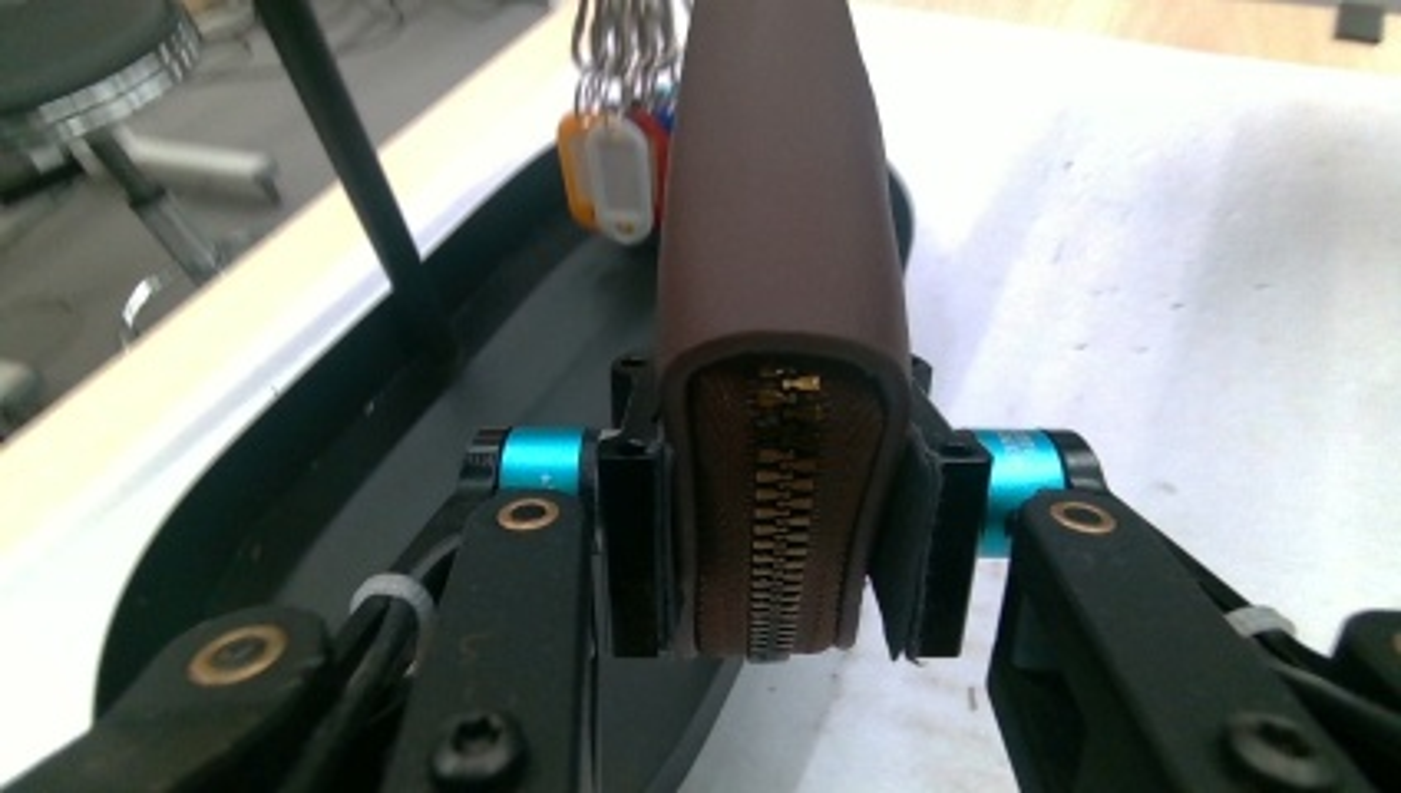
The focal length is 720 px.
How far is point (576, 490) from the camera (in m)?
0.088
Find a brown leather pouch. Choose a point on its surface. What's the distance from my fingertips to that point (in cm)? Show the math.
Where the fingertips would meet: pixel (762, 444), depth ~ 11.4 cm
Brown leather pouch: pixel (784, 338), depth ~ 7.7 cm
Forward = object depth - fingertip depth = 7.7 - 11.4 = -3.7 cm
Right of the fingertips ~ -0.1 cm
Down from the fingertips ~ -1.4 cm
Straight-line distance = sqrt(forward**2 + right**2 + down**2) = sqrt((-3.7)**2 + (-0.1)**2 + (-1.4)**2) = 4.0 cm
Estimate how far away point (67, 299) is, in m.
1.333
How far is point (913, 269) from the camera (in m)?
0.273
